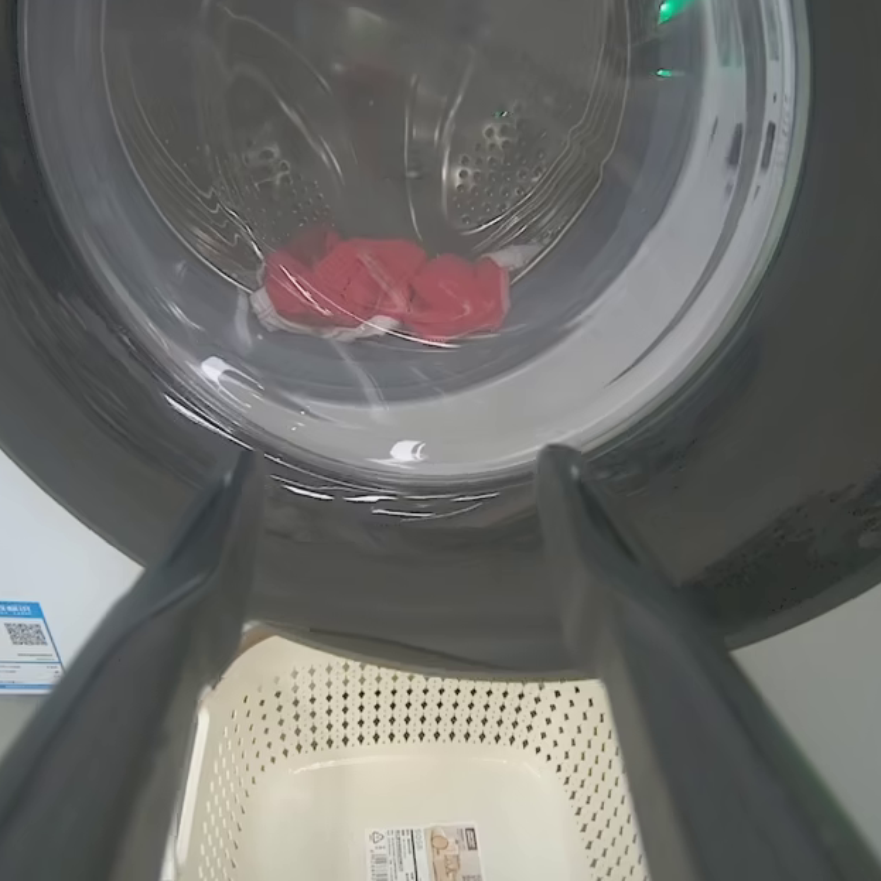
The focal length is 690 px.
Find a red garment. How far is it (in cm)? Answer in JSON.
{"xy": [340, 282], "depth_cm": 44.2}
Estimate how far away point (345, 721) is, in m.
0.55
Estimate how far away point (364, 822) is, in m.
0.52
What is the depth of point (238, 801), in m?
0.50
